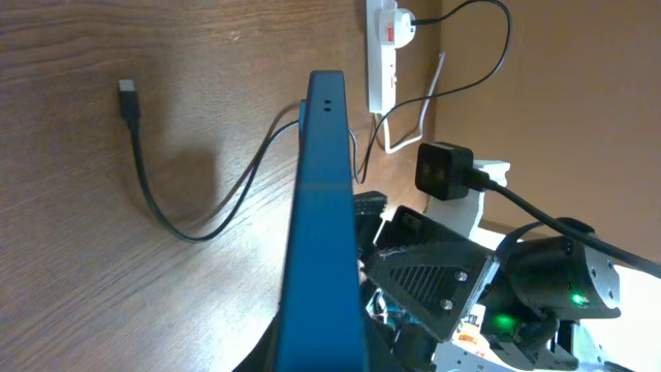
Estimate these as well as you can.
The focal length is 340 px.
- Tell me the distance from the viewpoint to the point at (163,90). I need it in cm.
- Its depth is about 25.0 centimetres.
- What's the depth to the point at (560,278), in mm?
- Around 254 millimetres.
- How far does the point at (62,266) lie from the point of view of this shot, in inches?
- I'd estimate 8.3 inches.
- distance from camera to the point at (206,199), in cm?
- About 30.0 centimetres.
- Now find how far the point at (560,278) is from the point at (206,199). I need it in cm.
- The distance is about 29.7 centimetres.
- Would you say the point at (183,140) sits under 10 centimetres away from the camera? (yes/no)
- No.
